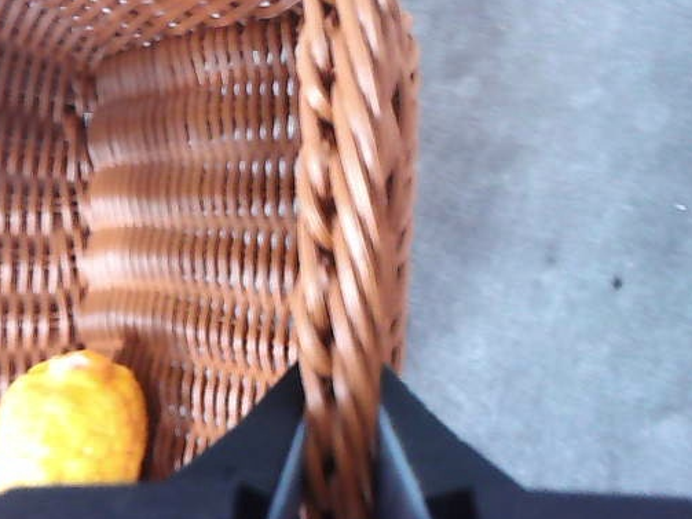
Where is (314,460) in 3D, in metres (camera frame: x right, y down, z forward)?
(-0.005, 0.030, 0.092)

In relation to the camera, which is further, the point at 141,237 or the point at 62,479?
the point at 141,237

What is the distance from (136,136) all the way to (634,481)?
21.0cm

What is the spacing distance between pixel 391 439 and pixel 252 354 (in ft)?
0.33

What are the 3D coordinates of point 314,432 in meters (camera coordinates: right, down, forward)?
(-0.005, 0.028, 0.099)

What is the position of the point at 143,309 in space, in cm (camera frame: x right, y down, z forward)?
(-7.0, 1.7, 21.7)

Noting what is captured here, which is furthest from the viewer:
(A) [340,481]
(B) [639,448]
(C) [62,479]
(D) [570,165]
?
(D) [570,165]

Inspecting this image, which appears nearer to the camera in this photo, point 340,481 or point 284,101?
point 340,481

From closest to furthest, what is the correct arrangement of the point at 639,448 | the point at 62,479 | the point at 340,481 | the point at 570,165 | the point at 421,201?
the point at 340,481, the point at 62,479, the point at 639,448, the point at 570,165, the point at 421,201

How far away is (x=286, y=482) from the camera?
81mm

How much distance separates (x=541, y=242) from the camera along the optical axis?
237 millimetres

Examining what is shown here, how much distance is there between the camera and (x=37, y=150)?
0.771 ft

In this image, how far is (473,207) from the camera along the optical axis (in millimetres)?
255

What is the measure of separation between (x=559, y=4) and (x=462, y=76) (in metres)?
0.05

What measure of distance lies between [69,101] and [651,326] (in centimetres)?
22.8

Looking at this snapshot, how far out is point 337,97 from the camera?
10.3 cm

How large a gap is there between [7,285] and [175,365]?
0.242 feet

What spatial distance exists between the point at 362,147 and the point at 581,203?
0.15m

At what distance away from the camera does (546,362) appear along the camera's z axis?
0.755 ft

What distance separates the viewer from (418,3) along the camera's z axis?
0.28 metres

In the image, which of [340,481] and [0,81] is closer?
[340,481]

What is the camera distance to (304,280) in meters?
0.10

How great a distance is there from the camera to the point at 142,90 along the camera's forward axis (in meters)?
0.23
